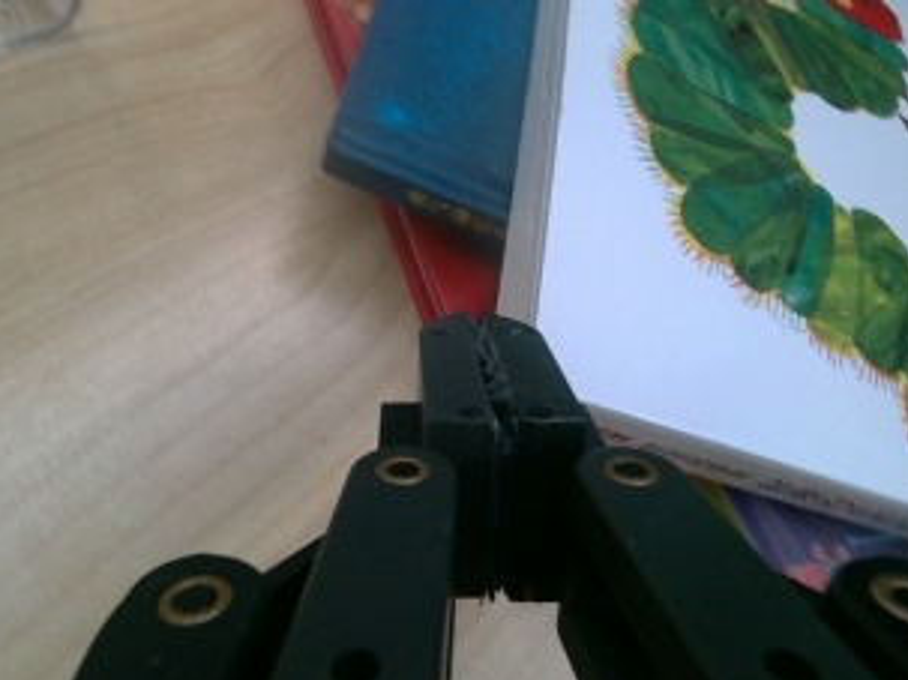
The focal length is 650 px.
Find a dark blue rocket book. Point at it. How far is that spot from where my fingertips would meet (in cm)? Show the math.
Where the fingertips would meet: at (468, 371), depth ≈ 11.2 cm
Dark blue rocket book: at (442, 106), depth ≈ 13.6 cm
Ahead = object depth - fingertip depth = 13.6 - 11.2 = 2.4 cm
Right of the fingertips ≈ -0.3 cm
Down from the fingertips ≈ -5.5 cm
Straight-line distance = sqrt(ahead^2 + right^2 + down^2) = sqrt(2.4^2 + (-0.3)^2 + (-5.5)^2) = 6.0 cm
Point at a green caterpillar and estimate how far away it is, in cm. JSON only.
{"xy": [750, 271], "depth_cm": 13.0}
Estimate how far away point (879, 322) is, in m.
0.14
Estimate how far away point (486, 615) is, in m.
0.13
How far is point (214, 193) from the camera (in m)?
0.14
